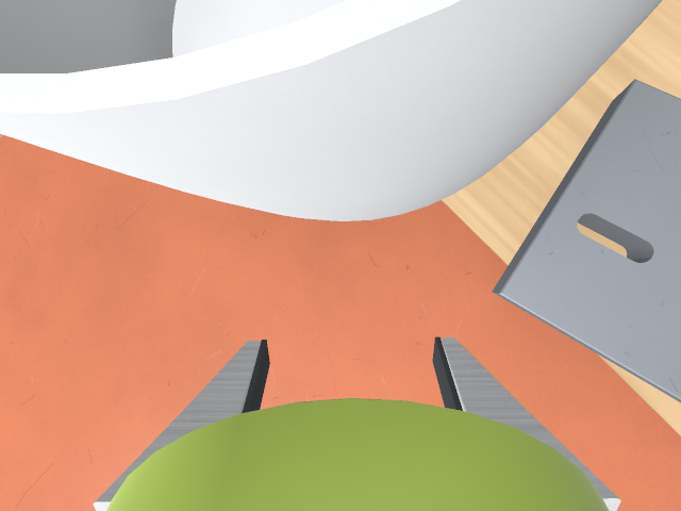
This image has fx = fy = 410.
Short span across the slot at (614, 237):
0.7 cm
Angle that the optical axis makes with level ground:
77 deg
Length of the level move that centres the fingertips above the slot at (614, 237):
8.6 cm
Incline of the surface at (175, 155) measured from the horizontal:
90 deg
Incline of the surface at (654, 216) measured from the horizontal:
0 deg
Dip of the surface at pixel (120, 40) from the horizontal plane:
85 deg
